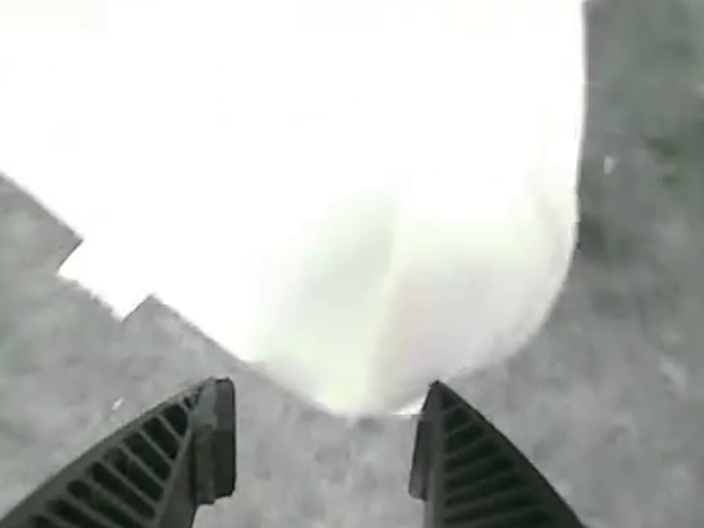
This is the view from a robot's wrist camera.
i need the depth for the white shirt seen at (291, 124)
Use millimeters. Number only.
123

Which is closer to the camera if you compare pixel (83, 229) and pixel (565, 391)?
pixel (83, 229)

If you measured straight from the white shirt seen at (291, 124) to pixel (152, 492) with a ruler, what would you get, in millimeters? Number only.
59

